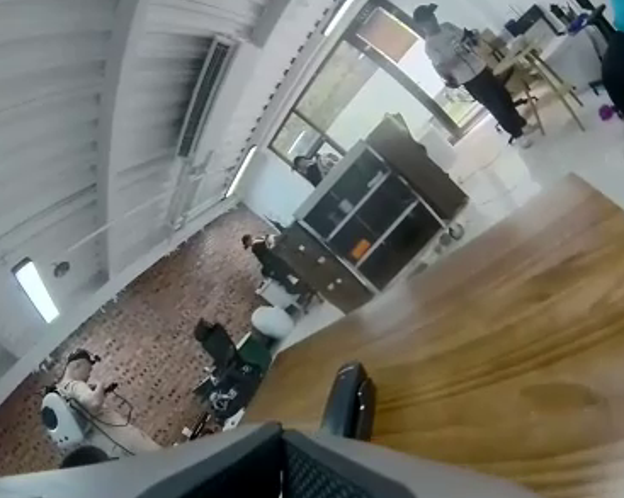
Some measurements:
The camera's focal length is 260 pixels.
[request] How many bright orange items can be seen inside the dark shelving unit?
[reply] There is one bright orange item in it.
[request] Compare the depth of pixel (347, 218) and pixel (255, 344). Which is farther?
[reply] Pixel (255, 344)
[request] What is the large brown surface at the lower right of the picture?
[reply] A wooden tabletop.
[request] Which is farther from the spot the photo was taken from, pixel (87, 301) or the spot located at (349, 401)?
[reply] Pixel (87, 301)
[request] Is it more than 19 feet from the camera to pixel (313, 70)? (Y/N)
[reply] N
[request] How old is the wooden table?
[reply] Can't tell its age from the photo.
